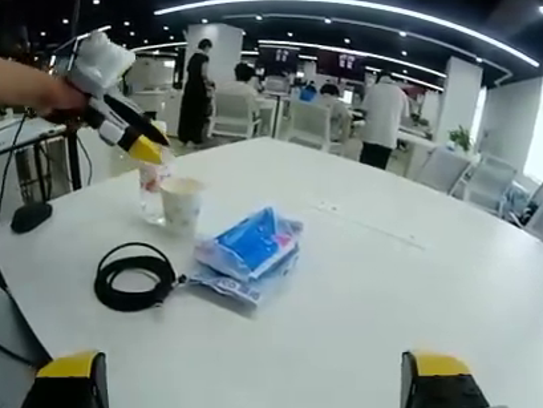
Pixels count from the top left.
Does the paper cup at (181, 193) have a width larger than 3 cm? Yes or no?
Yes.
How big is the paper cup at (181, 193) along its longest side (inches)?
3.5 in.
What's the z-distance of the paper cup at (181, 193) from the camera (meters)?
0.415 m.
